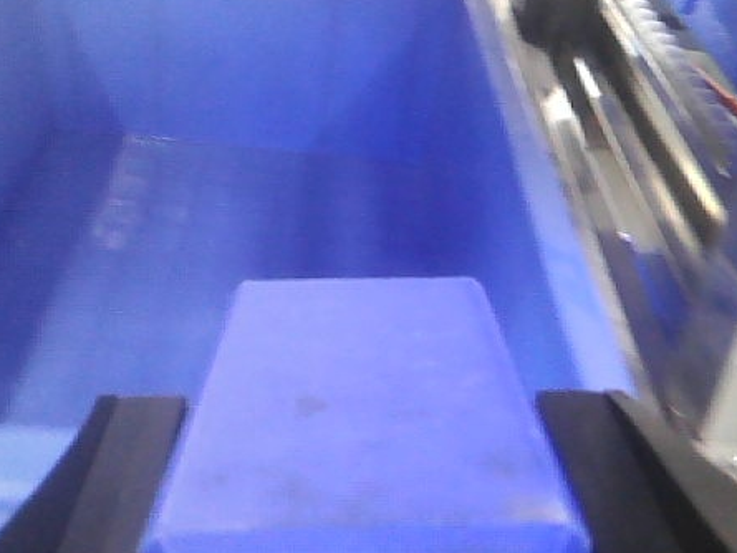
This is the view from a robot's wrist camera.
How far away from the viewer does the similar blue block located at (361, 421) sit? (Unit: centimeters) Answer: Somewhere near 8.9 centimeters.
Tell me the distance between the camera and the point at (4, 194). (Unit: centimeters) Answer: It's 58.0 centimeters away.
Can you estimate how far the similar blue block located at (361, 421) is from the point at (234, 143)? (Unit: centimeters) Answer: It comes to 62.8 centimeters.
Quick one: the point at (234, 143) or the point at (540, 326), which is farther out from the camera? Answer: The point at (234, 143) is the more distant one.
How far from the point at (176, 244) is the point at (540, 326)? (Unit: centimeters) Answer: Approximately 31.4 centimeters.
